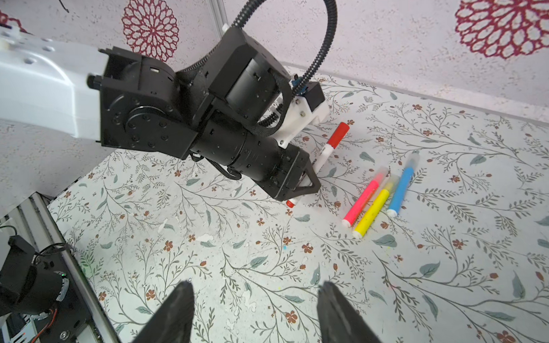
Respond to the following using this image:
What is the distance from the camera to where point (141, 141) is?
0.18 meters

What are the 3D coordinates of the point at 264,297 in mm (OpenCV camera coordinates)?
(-17, 178, 347)

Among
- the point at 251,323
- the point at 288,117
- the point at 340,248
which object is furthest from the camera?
the point at 340,248

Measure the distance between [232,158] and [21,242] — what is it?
34.5cm

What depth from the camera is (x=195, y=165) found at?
0.52 m

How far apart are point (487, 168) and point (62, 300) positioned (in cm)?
76.5

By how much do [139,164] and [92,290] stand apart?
0.27 m

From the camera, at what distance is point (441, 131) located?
0.48 metres

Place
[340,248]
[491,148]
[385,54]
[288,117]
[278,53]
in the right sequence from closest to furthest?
[288,117]
[340,248]
[491,148]
[385,54]
[278,53]

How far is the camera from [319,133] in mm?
523

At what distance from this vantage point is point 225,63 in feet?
0.61

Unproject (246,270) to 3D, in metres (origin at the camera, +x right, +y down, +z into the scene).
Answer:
(-0.047, 0.151, 0.373)

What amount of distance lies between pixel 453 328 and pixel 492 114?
16.37 inches

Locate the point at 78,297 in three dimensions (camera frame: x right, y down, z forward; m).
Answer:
(-0.337, 0.202, 0.367)

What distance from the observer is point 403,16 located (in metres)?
0.50

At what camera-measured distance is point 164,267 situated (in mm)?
391

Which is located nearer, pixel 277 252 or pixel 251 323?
pixel 251 323

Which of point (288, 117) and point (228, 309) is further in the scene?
point (228, 309)

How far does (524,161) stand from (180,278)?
2.019 feet

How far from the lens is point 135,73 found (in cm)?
18.1

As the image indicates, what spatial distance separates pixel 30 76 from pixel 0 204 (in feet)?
2.07

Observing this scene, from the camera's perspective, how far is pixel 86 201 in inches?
19.74

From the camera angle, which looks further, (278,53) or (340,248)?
(278,53)
